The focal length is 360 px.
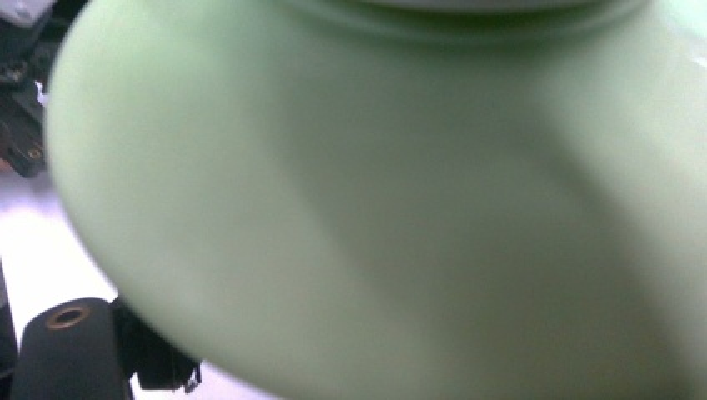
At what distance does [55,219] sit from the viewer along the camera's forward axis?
25.3 centimetres

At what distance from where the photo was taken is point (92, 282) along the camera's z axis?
0.747 ft

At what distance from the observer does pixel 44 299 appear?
0.222m

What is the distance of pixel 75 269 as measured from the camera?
23.2 centimetres

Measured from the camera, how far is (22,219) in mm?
253

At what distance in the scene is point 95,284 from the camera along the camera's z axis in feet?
0.746

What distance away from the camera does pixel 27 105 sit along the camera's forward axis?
21.6cm

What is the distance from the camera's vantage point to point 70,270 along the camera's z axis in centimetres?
23.2
